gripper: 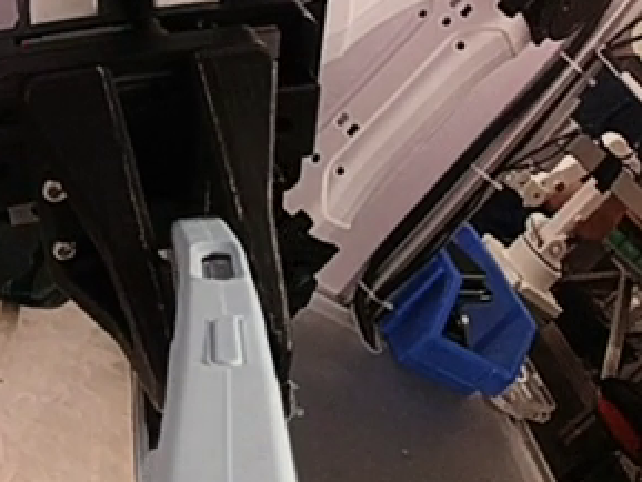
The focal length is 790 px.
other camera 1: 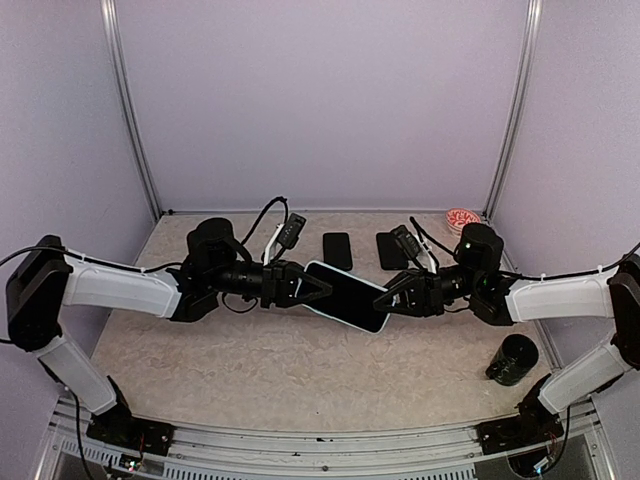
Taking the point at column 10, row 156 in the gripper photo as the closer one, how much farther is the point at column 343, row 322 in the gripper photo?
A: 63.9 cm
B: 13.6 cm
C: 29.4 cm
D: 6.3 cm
A
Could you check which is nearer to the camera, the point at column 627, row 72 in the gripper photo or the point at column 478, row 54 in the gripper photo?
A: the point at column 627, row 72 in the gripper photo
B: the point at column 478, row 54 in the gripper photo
B
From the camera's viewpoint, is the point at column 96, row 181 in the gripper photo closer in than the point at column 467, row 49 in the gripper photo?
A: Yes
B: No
A
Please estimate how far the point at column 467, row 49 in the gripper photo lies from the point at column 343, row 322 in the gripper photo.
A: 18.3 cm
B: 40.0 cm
B
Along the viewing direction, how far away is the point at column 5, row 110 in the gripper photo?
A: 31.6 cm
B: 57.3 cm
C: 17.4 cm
C
